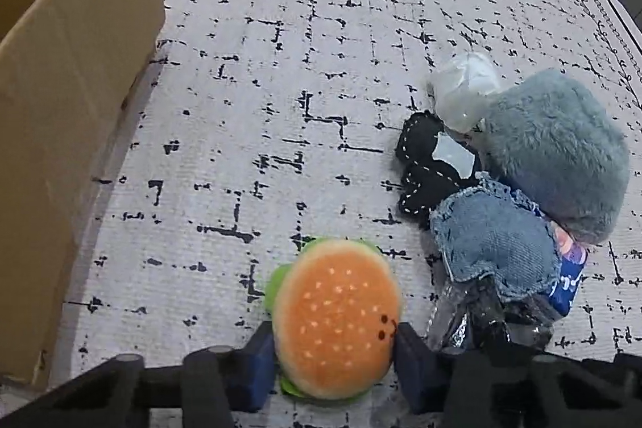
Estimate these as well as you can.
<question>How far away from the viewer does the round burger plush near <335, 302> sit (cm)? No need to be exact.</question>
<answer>That's 14 centimetres.</answer>
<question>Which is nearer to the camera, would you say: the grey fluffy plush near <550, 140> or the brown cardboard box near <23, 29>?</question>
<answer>It's the brown cardboard box.</answer>
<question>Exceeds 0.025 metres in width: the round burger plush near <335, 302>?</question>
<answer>yes</answer>
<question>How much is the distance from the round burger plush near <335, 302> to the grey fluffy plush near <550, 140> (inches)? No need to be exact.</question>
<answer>It's about 5 inches.</answer>
